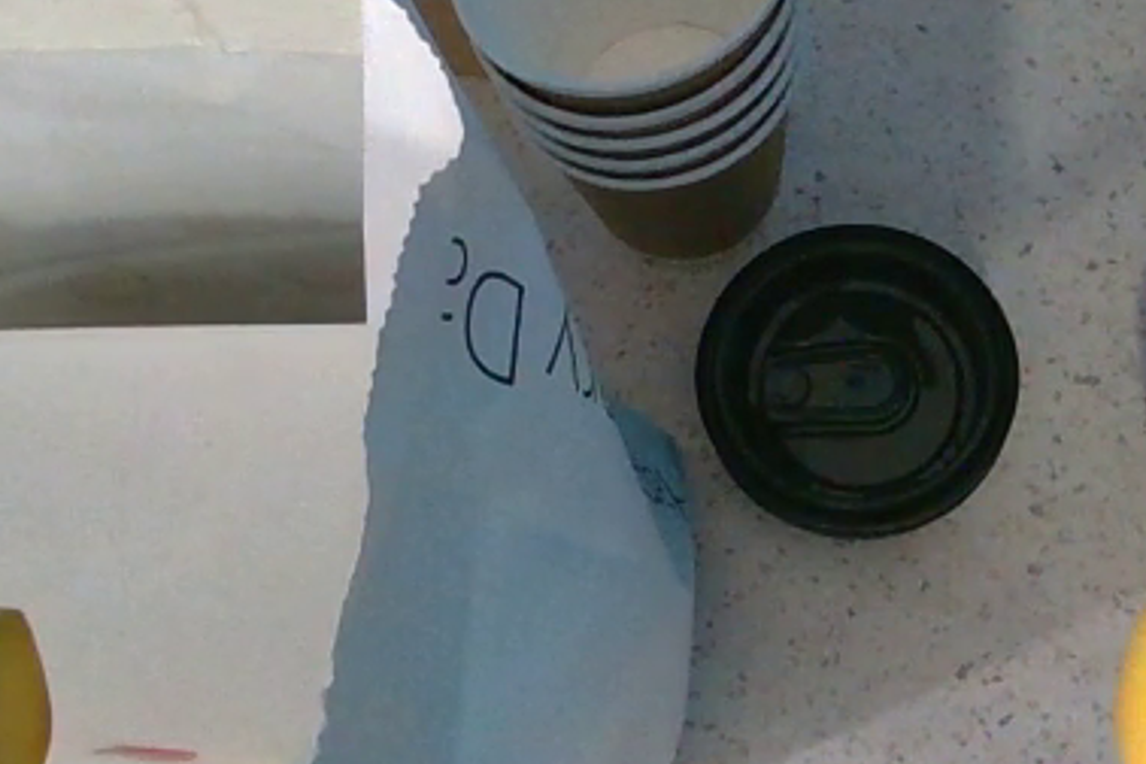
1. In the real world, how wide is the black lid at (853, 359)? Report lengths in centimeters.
8.9cm
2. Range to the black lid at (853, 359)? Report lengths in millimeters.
356mm
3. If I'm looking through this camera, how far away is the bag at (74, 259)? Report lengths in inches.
13.1in
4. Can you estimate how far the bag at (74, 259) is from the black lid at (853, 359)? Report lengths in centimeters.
22.8cm
